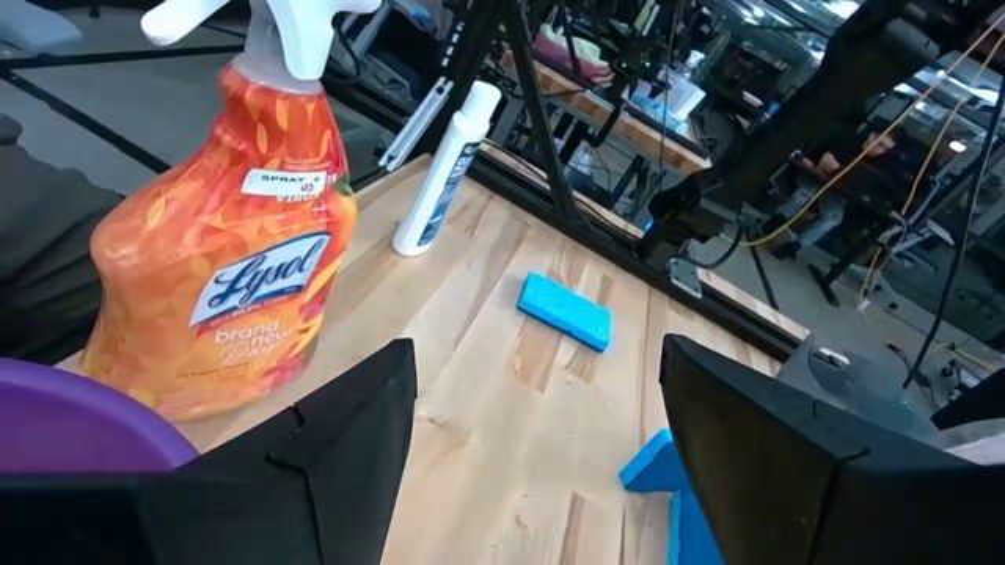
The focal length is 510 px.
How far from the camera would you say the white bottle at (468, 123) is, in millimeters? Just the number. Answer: 451
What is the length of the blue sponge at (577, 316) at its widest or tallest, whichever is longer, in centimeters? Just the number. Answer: 10.5
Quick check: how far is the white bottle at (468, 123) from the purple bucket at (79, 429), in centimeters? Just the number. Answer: 36.6
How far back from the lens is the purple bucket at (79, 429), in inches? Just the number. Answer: 5.9
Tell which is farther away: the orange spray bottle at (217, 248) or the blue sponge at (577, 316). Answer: blue sponge
